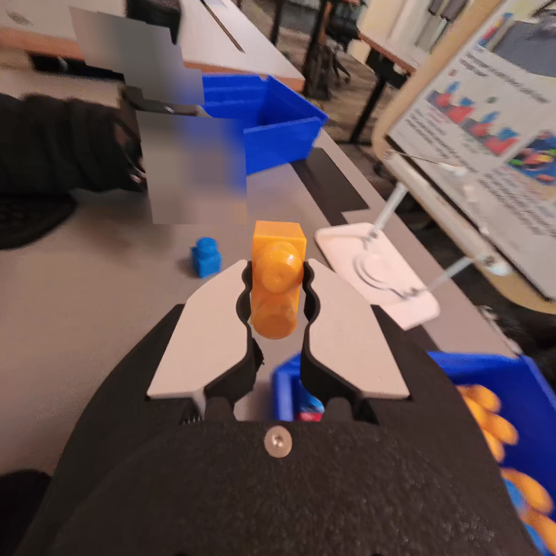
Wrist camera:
sensor-to-point at (351, 179) distance = 59.9 centimeters
sensor-to-point at (489, 436) distance = 25.4 centimeters
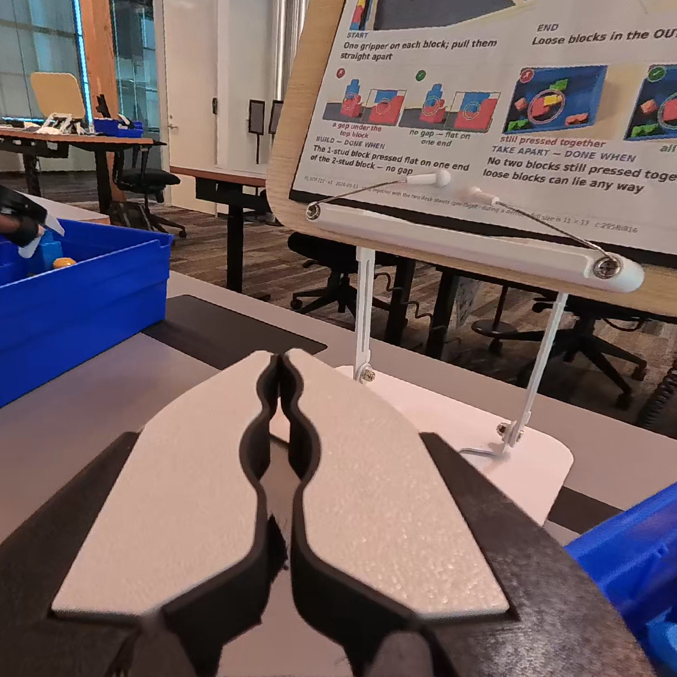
sensor-to-point at (436, 398) distance = 46.1 centimeters
sensor-to-point at (648, 296) distance = 27.3 centimeters
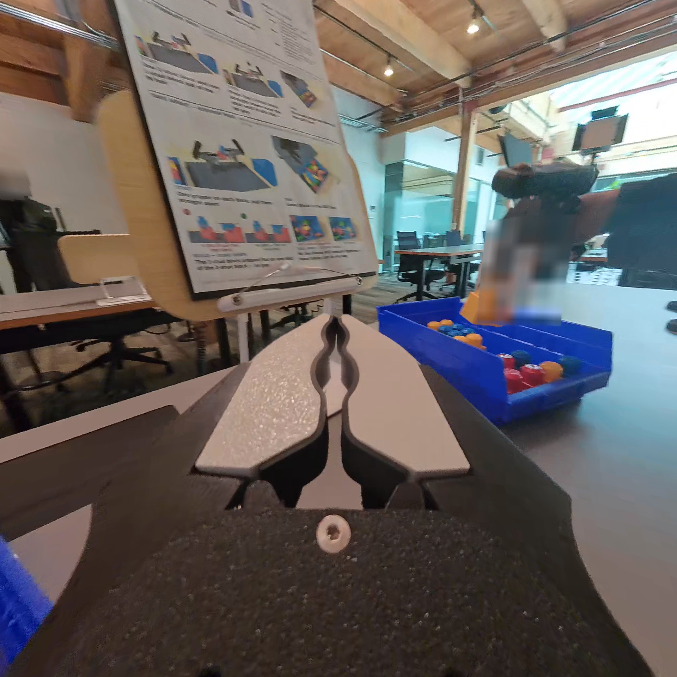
sensor-to-point at (26, 90) distance = 444.5 centimeters
sensor-to-point at (410, 295) distance = 395.0 centimeters
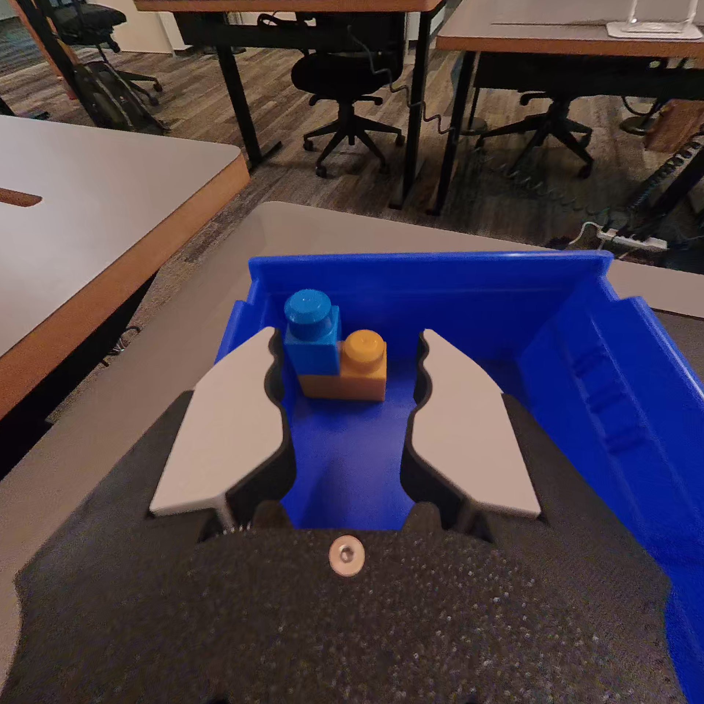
sensor-to-point at (563, 271) distance = 17.7 centimeters
sensor-to-point at (598, 15) distance = 98.5 centimeters
